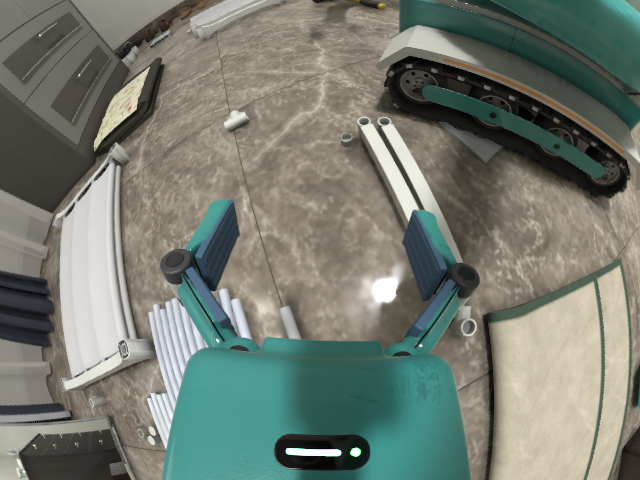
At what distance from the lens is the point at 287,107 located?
47.3 cm

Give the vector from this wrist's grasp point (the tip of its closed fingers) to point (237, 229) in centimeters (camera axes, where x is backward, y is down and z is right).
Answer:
(-0.1, 0.5, -4.9)

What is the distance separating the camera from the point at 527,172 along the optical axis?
33.2cm

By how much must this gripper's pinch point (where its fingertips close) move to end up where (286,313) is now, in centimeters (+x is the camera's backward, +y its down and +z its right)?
(-19.4, 11.2, -4.8)

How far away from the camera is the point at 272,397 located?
4.5 centimetres

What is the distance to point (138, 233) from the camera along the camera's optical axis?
1.500ft

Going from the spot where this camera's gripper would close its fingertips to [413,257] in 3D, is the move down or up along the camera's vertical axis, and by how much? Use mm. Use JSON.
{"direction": "down", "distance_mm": 20}

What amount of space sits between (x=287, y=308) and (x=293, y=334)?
0.123 ft

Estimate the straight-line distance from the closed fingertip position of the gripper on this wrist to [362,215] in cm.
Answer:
24.2

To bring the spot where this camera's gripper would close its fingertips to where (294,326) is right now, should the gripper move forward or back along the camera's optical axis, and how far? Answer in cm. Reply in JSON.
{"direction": "forward", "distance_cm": 18.9}

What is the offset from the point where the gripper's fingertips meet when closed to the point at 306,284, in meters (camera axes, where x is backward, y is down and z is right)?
(-0.217, 0.075, -0.021)

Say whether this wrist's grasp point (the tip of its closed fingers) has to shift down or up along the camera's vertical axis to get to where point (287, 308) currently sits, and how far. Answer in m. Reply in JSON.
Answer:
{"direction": "down", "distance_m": 0.106}

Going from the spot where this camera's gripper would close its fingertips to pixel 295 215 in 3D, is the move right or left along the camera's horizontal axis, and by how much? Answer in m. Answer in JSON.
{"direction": "left", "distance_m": 0.040}

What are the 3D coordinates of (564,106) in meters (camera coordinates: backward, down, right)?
(-0.193, -0.192, 0.352)

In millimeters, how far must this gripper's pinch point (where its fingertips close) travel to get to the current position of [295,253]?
239

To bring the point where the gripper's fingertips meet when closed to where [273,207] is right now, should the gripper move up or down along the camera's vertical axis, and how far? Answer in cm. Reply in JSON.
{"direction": "up", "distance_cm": 4.3}

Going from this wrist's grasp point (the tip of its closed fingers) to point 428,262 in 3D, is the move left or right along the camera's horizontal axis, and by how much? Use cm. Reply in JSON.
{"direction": "right", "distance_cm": 4.9}

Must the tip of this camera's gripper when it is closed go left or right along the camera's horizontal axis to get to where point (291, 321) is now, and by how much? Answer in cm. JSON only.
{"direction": "left", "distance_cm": 4.1}
